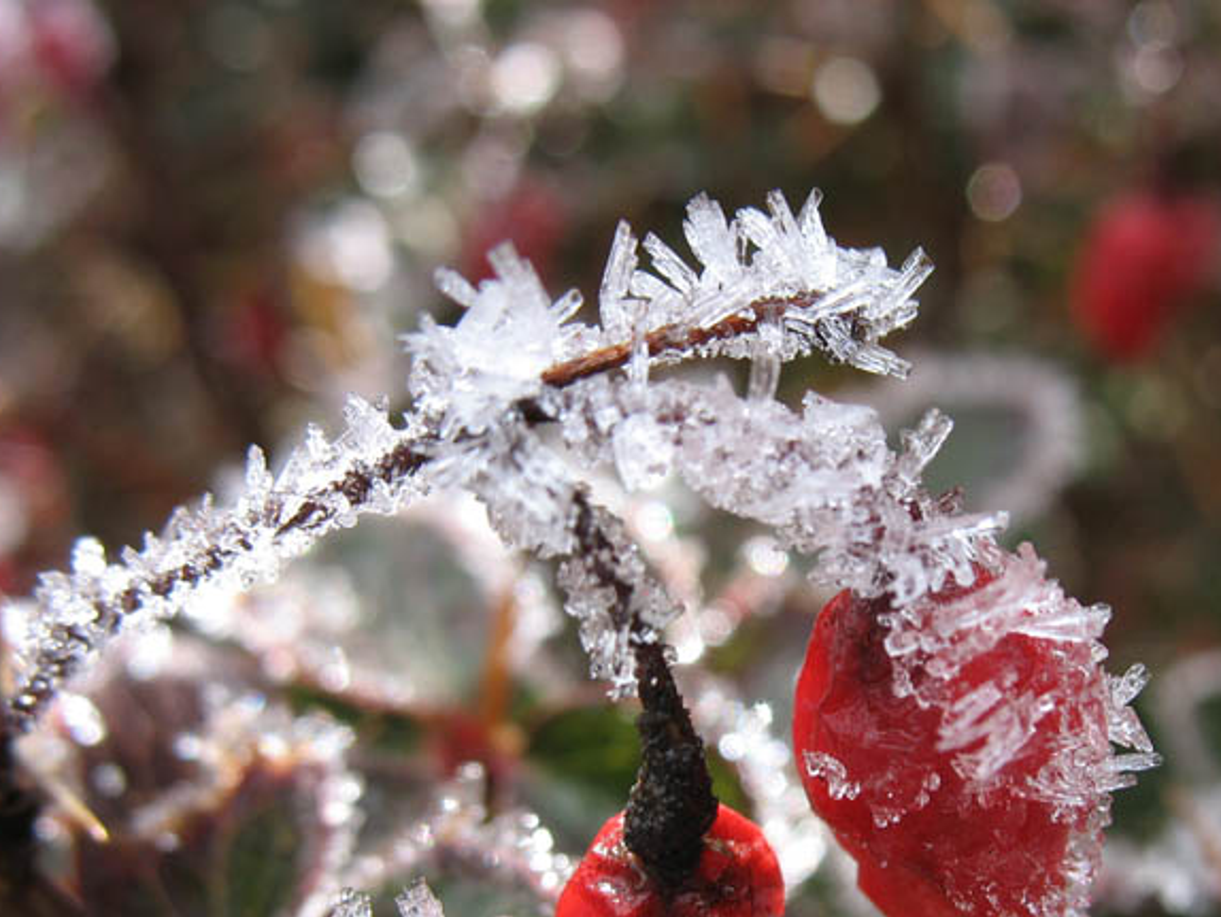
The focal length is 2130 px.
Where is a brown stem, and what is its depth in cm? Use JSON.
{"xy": [345, 492], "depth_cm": 4.6}
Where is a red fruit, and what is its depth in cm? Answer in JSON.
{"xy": [958, 764], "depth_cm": 4.7}
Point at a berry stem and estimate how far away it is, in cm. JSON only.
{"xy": [662, 735], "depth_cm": 4.7}
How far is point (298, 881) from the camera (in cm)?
6.1
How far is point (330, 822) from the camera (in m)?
0.063
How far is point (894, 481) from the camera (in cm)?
4.7
